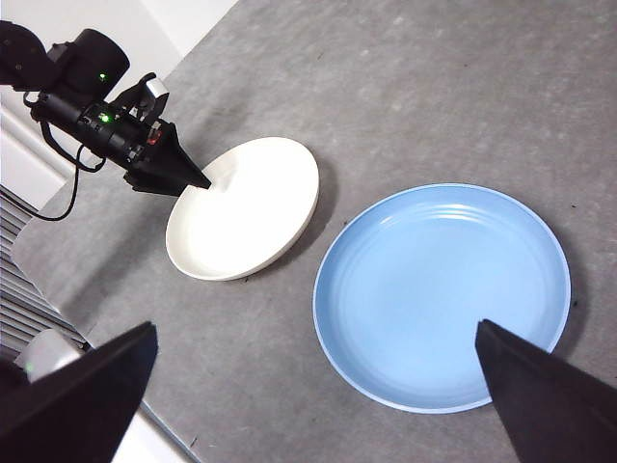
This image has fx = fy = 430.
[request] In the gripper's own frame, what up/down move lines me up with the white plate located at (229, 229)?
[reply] 112 mm down
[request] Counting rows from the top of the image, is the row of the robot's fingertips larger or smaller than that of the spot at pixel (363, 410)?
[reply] smaller
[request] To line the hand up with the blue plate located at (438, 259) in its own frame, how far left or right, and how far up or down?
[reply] 105 mm right, then 87 mm down
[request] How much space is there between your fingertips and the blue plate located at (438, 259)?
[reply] 272 mm
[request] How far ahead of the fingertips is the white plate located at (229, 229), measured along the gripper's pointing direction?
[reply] 373 mm
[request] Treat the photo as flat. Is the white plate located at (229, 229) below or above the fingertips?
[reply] above
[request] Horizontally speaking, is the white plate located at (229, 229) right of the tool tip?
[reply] no
